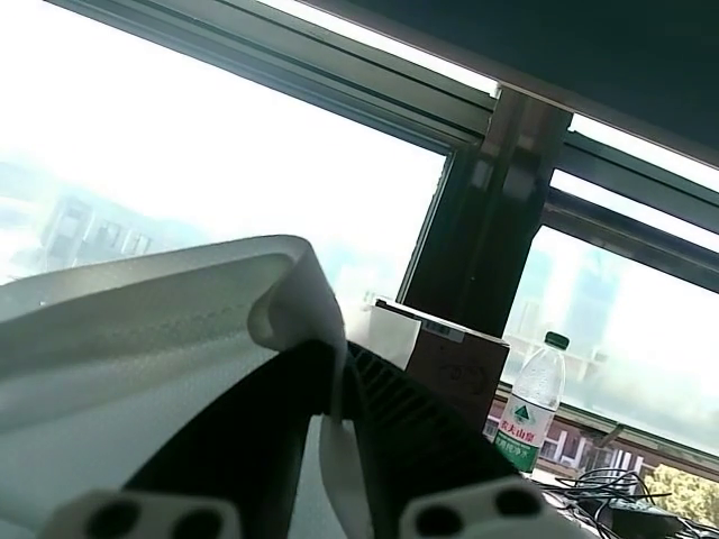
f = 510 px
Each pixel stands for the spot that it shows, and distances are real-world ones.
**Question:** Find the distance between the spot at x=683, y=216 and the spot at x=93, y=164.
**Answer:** 1087 millimetres.

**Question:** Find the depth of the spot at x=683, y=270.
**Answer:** 1018 millimetres.

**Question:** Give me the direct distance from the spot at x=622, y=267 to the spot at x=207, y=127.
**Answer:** 863 millimetres.

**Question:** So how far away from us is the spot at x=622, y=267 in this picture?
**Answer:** 1043 millimetres.

